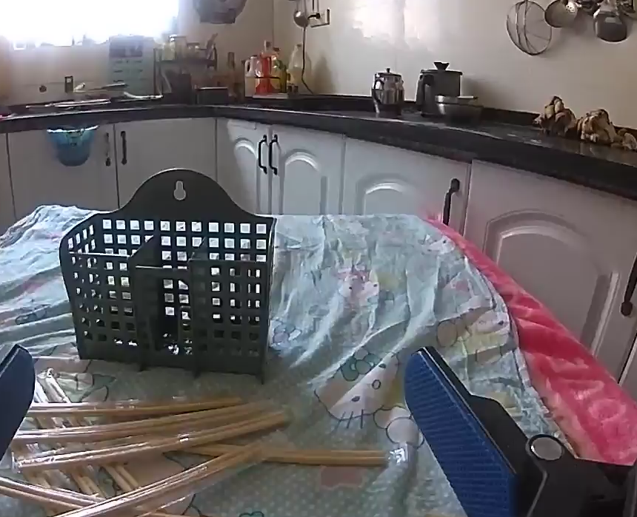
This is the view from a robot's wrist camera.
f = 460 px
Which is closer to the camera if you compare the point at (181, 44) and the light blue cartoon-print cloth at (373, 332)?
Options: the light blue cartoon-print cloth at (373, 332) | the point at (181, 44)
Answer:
the light blue cartoon-print cloth at (373, 332)
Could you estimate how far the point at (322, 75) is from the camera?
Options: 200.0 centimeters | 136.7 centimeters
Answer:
200.0 centimeters
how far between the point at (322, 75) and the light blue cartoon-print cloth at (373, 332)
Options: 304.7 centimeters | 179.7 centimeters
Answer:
179.7 centimeters
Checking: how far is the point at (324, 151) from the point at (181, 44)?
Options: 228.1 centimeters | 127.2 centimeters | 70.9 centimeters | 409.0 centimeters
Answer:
127.2 centimeters
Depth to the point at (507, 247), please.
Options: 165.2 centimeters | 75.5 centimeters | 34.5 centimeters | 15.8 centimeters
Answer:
75.5 centimeters
